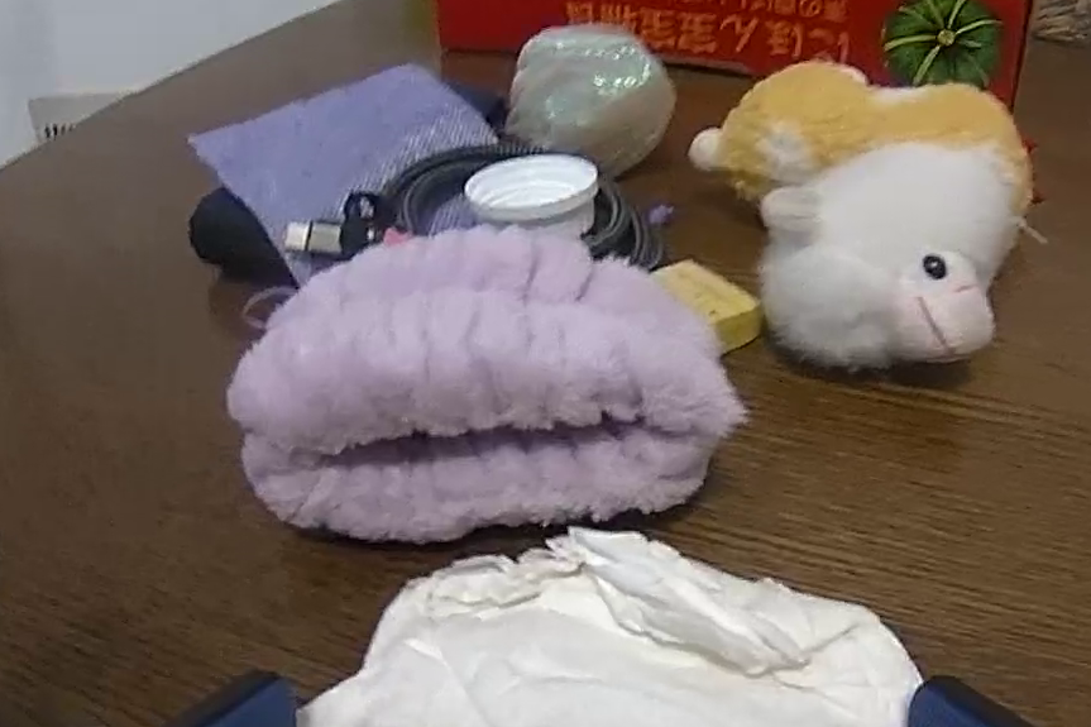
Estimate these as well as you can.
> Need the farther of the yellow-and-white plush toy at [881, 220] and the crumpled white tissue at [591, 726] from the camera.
The yellow-and-white plush toy.
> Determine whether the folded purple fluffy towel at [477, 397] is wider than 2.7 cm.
yes
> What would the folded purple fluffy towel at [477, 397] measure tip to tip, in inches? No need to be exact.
Maybe 4 in.
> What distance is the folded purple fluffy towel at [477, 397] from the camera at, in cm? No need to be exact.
The depth is 17 cm.
